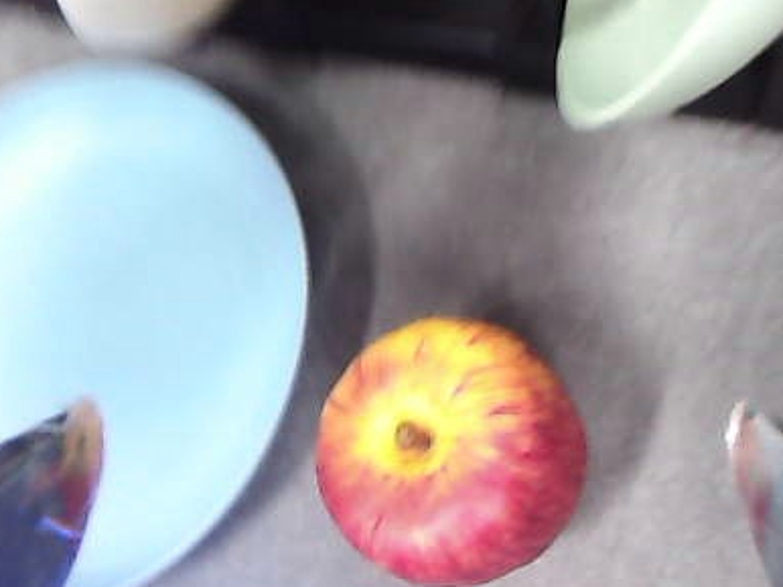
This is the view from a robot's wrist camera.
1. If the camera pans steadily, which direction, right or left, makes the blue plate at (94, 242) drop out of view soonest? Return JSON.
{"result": "right"}
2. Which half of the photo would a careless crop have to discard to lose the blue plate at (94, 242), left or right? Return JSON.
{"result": "left"}
